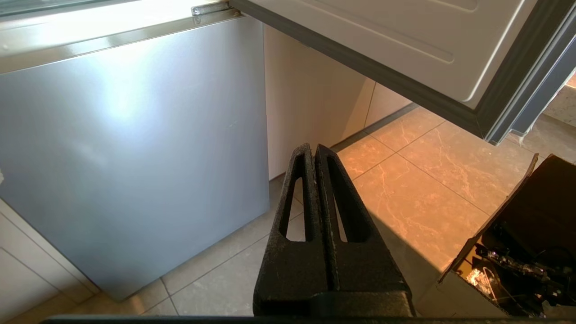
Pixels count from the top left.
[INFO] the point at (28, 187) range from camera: 56.6 cm.
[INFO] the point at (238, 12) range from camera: 65.8 cm.
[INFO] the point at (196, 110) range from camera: 70.8 cm.
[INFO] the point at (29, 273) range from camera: 77.6 cm.
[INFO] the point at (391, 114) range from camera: 165.5 cm.
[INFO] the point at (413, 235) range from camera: 114.6 cm.
